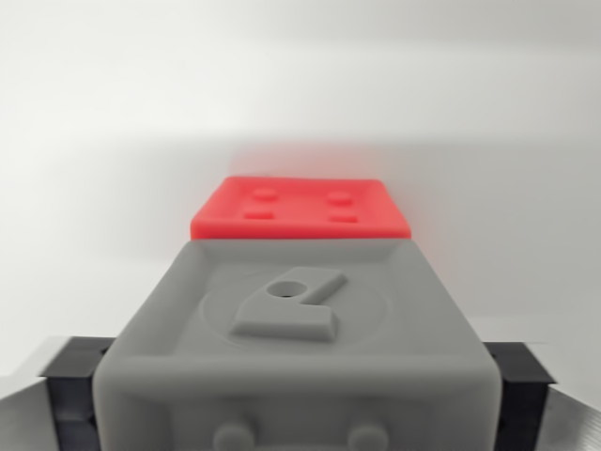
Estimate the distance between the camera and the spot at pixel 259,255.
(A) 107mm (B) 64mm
A

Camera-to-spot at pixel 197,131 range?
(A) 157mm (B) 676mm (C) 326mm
A

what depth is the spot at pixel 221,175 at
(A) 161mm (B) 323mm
A

